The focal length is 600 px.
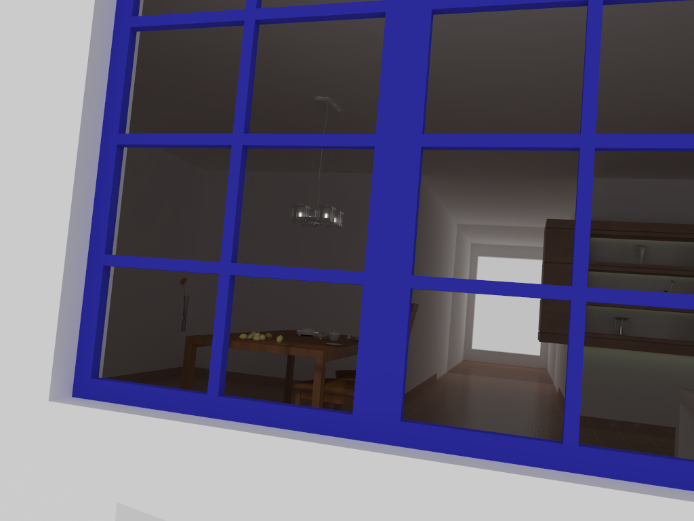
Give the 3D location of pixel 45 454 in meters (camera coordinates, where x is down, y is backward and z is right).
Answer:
(0.50, -1.54, -0.78)

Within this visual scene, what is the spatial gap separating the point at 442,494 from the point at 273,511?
15.2 inches

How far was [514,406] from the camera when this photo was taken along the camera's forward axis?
6.85 metres

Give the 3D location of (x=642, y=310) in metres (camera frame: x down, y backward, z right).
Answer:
(0.48, -5.84, 2.87)

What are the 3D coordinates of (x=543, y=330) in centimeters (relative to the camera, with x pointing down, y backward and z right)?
(67, -580, 190)

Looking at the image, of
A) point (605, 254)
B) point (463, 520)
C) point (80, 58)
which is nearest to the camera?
point (463, 520)

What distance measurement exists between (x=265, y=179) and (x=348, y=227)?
1209mm

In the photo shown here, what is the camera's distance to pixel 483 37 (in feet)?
10.6

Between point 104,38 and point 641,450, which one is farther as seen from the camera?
point 641,450

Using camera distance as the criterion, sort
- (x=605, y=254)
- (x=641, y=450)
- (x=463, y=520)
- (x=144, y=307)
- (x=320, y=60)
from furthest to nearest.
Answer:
(x=144, y=307) > (x=605, y=254) > (x=641, y=450) > (x=320, y=60) > (x=463, y=520)

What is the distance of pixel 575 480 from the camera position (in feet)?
3.97

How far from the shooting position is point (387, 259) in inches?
56.1

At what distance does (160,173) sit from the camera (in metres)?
6.53

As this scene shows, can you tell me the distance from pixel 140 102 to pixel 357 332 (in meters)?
3.29

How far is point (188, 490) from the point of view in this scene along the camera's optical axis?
1422mm

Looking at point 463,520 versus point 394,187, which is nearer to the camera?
point 463,520

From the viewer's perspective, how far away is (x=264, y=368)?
22.9ft

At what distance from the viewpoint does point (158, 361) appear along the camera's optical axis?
6.71 meters

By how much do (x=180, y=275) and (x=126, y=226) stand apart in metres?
1.15

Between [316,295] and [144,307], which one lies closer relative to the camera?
[144,307]

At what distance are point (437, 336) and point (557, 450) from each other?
7478 mm

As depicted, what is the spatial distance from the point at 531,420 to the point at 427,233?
2438 mm

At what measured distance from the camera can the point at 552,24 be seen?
3018 mm
